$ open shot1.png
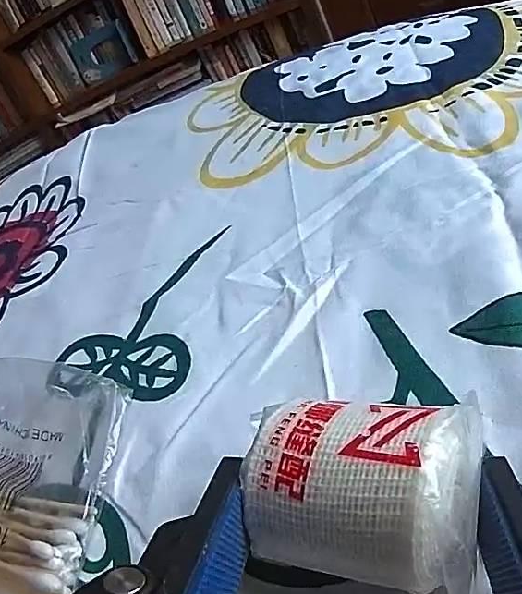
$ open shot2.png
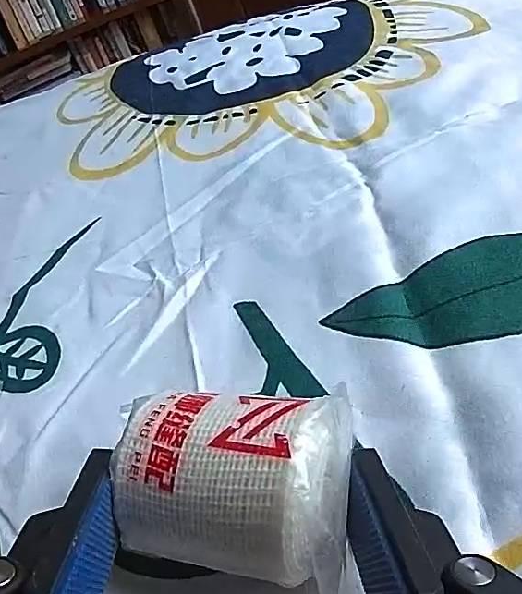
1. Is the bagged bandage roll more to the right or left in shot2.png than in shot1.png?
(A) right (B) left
(B)
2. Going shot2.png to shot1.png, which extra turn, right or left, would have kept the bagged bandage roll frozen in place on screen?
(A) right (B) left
(A)
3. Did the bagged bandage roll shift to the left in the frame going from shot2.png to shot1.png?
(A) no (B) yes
(A)
